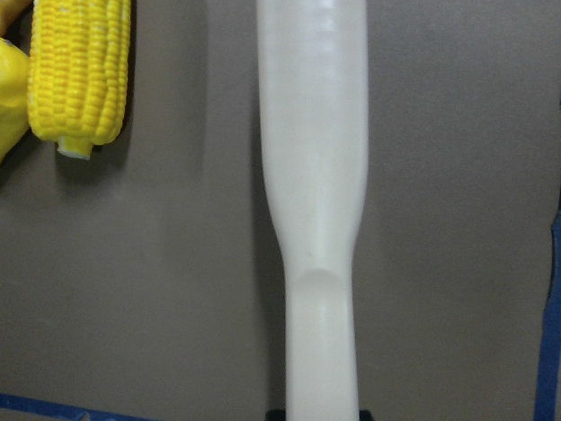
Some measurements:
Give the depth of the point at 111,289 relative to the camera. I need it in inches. 10.4 in
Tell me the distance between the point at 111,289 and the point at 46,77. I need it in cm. 12.9 cm
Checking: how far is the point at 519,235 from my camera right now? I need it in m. 0.220 m
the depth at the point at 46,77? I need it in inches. 8.5 in
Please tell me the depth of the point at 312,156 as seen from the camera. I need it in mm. 138 mm
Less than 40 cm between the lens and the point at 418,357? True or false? True
